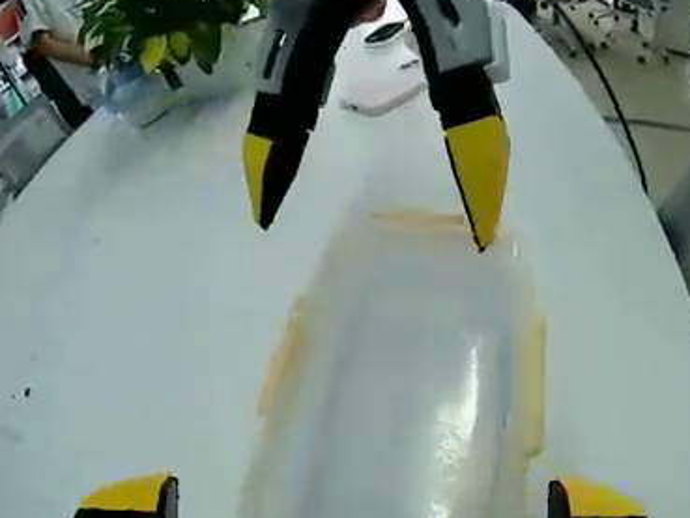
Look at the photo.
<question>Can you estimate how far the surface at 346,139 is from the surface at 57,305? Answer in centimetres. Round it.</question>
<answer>39</answer>
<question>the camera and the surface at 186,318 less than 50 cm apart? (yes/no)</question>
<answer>Yes.</answer>
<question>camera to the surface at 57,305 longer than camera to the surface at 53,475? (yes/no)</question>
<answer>Yes.</answer>
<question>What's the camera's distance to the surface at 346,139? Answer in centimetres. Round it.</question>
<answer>43</answer>
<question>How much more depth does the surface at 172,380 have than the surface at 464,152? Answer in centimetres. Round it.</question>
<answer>13</answer>
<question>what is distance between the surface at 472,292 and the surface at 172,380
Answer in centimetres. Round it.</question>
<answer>23</answer>
